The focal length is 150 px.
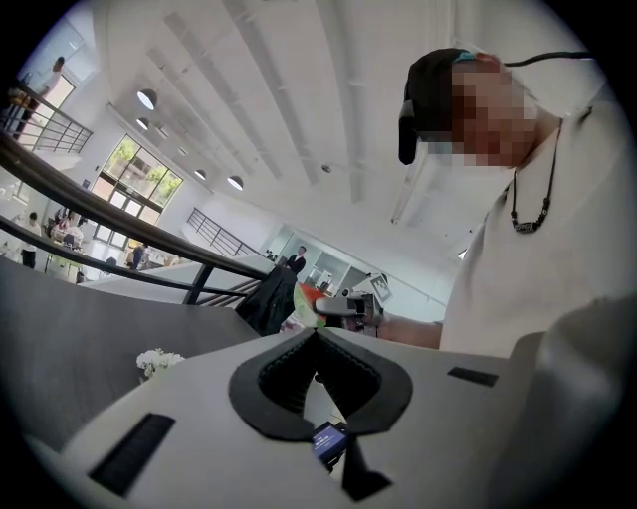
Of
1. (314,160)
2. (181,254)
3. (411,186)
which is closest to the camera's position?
(181,254)

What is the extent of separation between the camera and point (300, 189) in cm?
460.8

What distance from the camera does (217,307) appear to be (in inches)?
29.85

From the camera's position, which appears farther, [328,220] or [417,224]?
[328,220]

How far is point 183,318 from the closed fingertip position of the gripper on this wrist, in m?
0.709

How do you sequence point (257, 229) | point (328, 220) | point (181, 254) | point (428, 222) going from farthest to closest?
point (257, 229), point (328, 220), point (428, 222), point (181, 254)

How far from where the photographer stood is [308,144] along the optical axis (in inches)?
117.61

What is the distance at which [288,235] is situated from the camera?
16.023 feet

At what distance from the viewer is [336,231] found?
12.809 feet

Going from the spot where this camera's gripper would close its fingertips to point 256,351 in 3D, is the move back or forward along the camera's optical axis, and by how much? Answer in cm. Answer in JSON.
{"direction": "back", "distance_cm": 4.0}

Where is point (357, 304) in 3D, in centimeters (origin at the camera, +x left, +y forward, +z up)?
(-7.6, 26.2, -9.4)

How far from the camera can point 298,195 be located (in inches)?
179.33

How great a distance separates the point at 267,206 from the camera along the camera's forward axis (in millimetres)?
4714

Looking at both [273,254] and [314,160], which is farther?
[273,254]

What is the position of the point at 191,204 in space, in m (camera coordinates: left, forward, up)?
(5.253, 5.131, 2.079)

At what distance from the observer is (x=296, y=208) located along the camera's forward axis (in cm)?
444.3

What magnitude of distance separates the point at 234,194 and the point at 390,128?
5.513 m

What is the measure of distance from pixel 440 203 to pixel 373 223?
1662mm

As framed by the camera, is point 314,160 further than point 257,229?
No

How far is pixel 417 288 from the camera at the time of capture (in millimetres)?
2923

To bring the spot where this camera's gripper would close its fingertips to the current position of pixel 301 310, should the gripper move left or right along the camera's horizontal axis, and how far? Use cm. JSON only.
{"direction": "left", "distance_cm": 3.4}

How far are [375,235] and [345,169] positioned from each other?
1701 mm

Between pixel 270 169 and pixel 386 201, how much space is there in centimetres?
349.4

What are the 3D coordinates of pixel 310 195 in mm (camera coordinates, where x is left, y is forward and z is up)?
(185, 4438, 1784)

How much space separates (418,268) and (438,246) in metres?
0.793

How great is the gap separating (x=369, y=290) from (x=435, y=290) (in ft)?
12.009

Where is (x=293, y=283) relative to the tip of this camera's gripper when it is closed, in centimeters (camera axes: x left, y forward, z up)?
(20.2, 113.6, -20.5)
